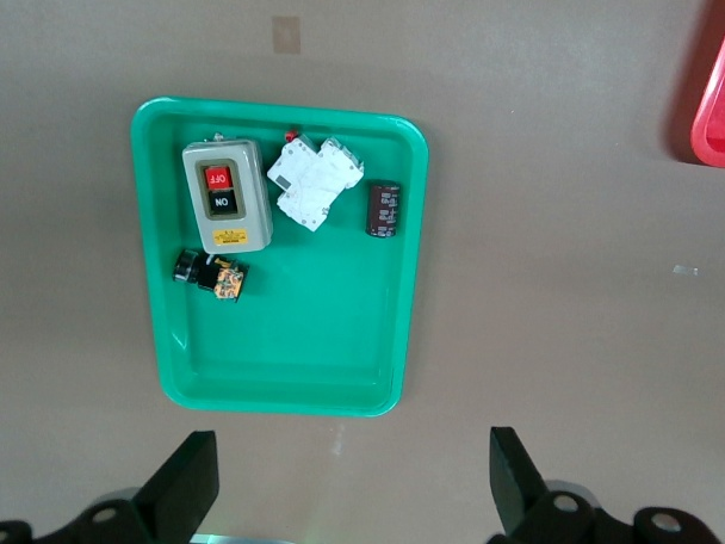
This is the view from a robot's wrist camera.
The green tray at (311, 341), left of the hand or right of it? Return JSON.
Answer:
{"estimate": "left"}
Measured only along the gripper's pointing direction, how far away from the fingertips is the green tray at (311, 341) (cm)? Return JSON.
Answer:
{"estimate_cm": 35.4}
